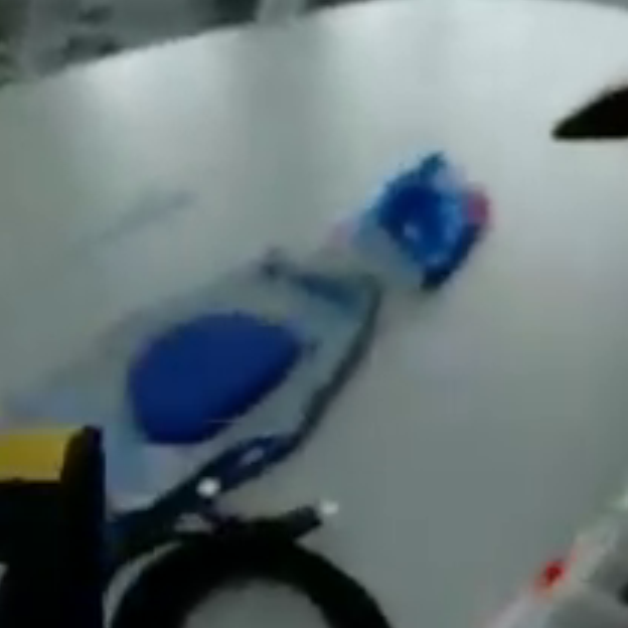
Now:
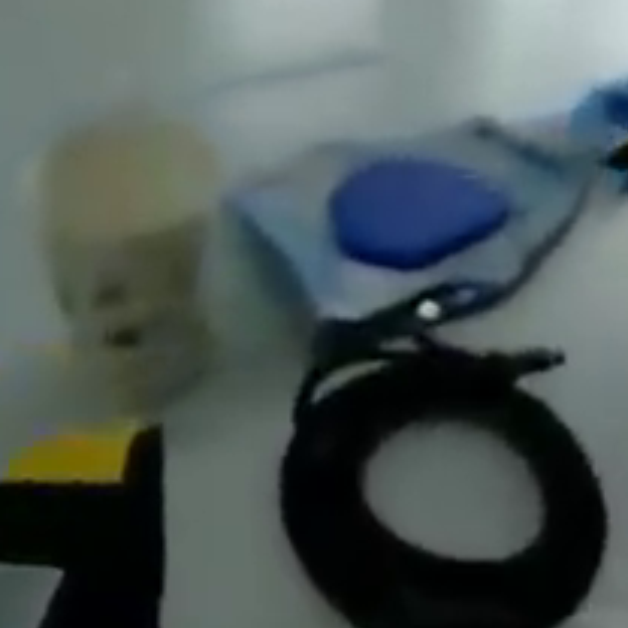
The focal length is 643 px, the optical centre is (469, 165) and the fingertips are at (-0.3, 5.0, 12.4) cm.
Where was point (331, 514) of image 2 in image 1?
out of view
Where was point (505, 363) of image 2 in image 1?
[280, 527]
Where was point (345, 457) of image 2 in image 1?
out of view
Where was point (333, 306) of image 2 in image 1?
[127, 497]
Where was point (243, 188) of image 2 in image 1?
[42, 391]
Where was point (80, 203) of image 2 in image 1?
out of view
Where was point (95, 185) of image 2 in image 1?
out of view
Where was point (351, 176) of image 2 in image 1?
[147, 350]
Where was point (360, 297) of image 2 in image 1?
[154, 480]
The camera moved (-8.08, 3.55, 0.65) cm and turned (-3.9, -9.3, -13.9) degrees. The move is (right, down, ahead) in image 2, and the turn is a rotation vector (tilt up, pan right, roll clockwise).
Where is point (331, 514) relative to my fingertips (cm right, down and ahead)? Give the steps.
In image 1: out of view, so can't triangulate
Estimated depth ~ 16.7 cm
Right of the camera ~ -4.1 cm
Down from the camera ~ 10.4 cm
From the fingertips = (right, down, depth) - fingertips = (-4.1, 10.4, 16.7) - (-0.3, 5.0, 12.4) = (-3.8, 5.4, 4.3) cm
If I closed now, would that point be between the fingertips? no
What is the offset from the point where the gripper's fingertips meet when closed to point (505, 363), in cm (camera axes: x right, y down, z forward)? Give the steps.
In image 1: (280, 527)
Lens distortion: too large to triangulate
Estimated depth ~ 23.0 cm
Right of the camera ~ 1.3 cm
Down from the camera ~ 7.4 cm
From the fingertips = (right, down, depth) - fingertips = (1.3, 7.4, 23.0) - (-0.3, 5.0, 12.4) = (1.6, 2.4, 10.6) cm
If I closed now, would that point be between the fingertips? no
